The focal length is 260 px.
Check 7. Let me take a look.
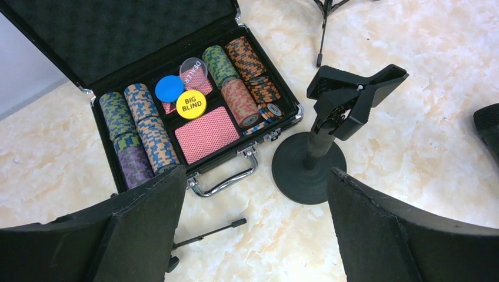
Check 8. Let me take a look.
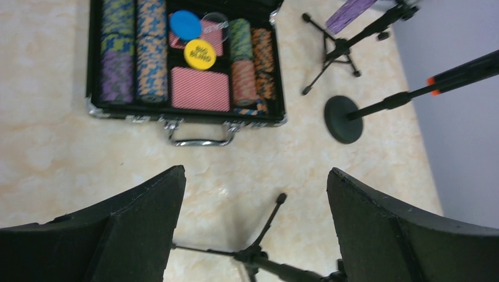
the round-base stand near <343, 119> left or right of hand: right
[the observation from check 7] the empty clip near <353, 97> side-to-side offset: 0.069 metres to the right
